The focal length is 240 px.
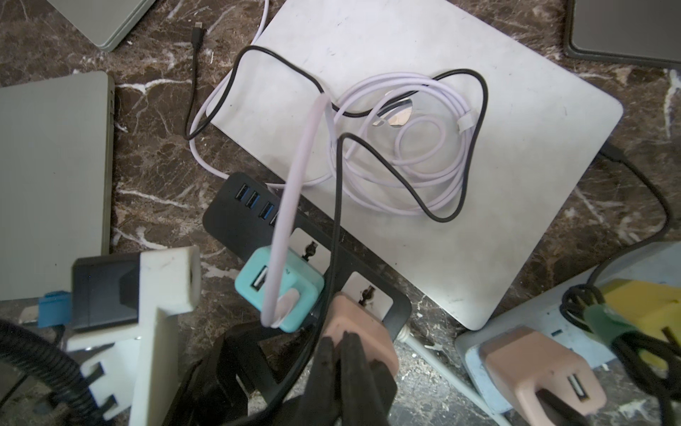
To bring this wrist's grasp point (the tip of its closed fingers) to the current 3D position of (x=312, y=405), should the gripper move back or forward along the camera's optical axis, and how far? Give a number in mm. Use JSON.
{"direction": "back", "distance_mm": 34}

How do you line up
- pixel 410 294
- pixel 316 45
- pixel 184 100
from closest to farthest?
pixel 410 294
pixel 316 45
pixel 184 100

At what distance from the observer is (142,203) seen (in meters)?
0.241

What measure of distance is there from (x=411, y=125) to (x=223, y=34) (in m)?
0.219

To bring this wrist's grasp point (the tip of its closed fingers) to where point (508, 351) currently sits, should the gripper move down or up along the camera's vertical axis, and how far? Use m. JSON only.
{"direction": "down", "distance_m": 0.032}

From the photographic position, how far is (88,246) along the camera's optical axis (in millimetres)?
228

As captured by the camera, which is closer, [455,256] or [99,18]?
[455,256]

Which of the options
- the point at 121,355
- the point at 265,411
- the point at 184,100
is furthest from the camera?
the point at 184,100

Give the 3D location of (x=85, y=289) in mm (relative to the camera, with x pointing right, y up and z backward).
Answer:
(-115, -33, -108)

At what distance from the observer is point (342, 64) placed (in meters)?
0.221

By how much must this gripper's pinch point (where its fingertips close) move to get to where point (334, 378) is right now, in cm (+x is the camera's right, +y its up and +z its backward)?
(-0.2, 0.4, 2.3)

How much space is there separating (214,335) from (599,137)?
0.363 m

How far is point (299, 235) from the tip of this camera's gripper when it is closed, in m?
0.089

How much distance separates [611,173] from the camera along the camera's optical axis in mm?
200

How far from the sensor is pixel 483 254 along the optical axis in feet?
0.625

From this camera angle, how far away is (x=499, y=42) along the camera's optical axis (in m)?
0.209

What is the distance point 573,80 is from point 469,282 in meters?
0.180

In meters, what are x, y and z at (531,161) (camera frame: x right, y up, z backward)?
(0.157, 0.038, -0.195)

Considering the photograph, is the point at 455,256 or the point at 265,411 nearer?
the point at 265,411

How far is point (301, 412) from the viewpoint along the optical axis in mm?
60

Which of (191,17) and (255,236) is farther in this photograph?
(191,17)

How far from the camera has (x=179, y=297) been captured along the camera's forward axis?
0.120 m

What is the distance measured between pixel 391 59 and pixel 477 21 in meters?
0.081

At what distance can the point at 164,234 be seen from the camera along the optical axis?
23.4cm

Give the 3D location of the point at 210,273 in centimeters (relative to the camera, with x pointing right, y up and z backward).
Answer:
(-12.1, -5.4, -22.5)

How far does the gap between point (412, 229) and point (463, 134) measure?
0.086 m

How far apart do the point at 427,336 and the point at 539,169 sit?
157mm
